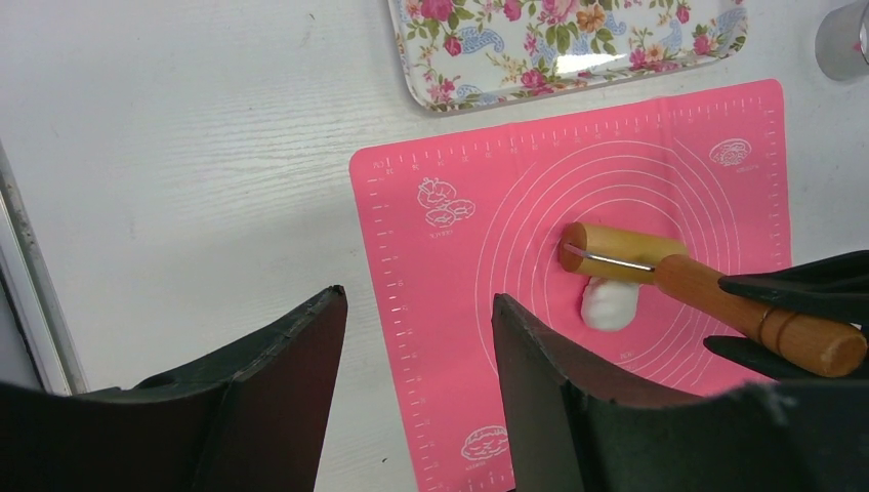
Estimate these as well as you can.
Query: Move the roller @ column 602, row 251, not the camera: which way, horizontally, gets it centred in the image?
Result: left
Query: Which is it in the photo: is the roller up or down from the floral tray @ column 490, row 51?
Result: down
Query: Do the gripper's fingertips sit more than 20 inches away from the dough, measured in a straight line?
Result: no
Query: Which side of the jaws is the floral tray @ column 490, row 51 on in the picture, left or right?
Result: right
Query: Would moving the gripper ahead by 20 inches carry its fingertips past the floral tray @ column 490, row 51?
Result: yes
